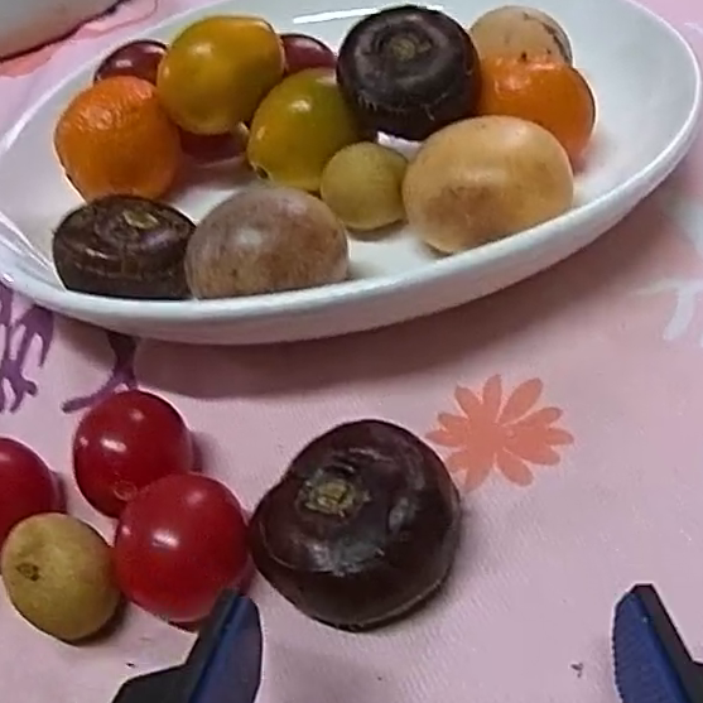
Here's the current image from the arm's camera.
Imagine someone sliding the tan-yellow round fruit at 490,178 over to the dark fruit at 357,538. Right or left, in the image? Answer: left
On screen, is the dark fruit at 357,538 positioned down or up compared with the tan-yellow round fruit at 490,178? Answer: down
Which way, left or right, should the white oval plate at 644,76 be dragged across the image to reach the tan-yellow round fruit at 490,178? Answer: left
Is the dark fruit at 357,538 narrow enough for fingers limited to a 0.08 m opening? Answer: Yes.
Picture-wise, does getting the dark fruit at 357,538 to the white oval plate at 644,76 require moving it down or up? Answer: up
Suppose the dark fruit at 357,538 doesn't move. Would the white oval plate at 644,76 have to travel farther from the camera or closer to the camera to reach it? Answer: closer
